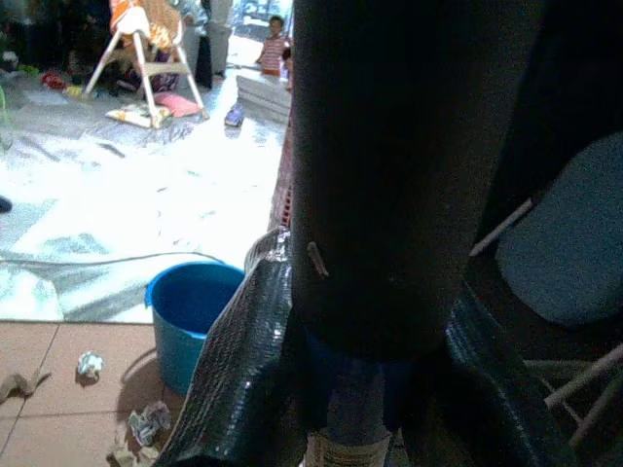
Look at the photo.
Q1. Compute the depth of the spot at pixel <74, 329> in camera coordinates.
A1. Maybe 1.061m.

Q2. I want to know how far the spot at pixel <346, 388> is from the camera.
A2. Its depth is about 0.062m.

Q3. Who is nearer to the camera, the spot at pixel <21, 443> or the spot at pixel <499, 242>?
A3. Going with the spot at pixel <21, 443>.

Q4. Say how far the spot at pixel <499, 242> is from the spot at pixel <21, 443>.
A4. 1.172m

Q5. Straight-line distance, the spot at pixel <346, 388> to the spot at pixel <345, 339>?
A5. It comes to 0.011m.

Q6. Say the depth of the spot at pixel <578, 315>.
A6. Roughly 0.823m from the viewpoint.

Q7. If I'm looking through this camera, how far away is the spot at pixel <345, 339>?
A7. Estimated at 0.056m.

